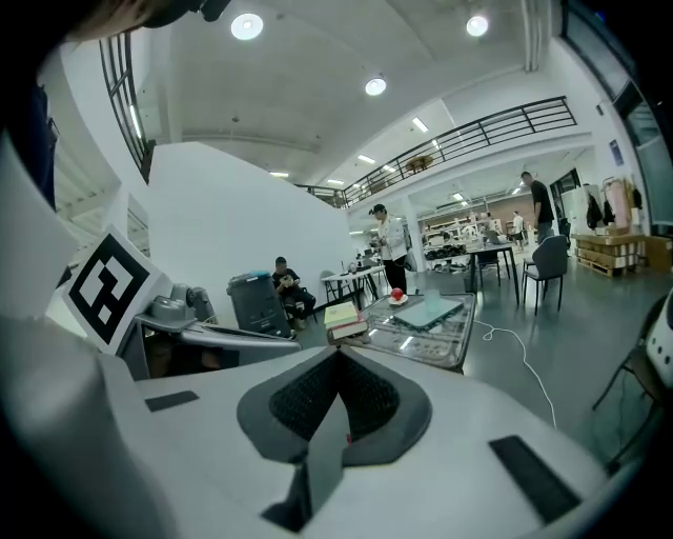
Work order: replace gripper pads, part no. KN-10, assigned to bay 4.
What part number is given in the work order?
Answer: KN-10
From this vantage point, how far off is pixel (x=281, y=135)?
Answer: Seen from the camera, pixel (x=281, y=135) lies at a depth of 437 centimetres.
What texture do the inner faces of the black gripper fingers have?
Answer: A bumpy, dotted texture
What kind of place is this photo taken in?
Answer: A large indoor workshop or open workspace
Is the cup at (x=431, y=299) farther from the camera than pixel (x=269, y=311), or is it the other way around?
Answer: For the cup at (x=431, y=299) versus pixel (x=269, y=311), the deeper object is pixel (x=269, y=311).
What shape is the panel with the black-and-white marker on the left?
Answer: Square
